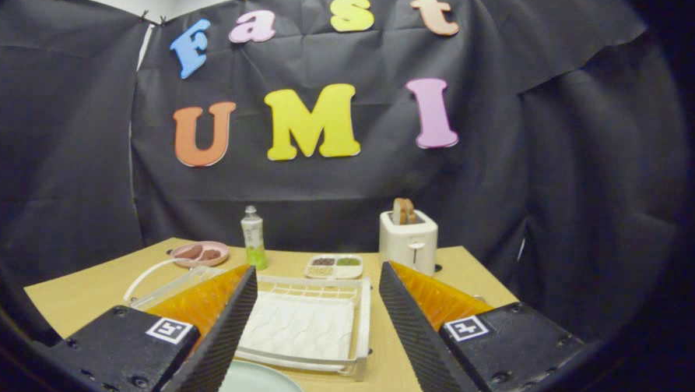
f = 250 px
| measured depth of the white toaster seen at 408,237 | 55.0cm |
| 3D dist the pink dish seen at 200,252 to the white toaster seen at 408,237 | 63.9cm |
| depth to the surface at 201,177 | 87.5cm |
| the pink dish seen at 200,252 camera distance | 70.2cm |
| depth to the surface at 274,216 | 89.6cm |
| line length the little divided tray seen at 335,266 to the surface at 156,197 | 85.4cm |
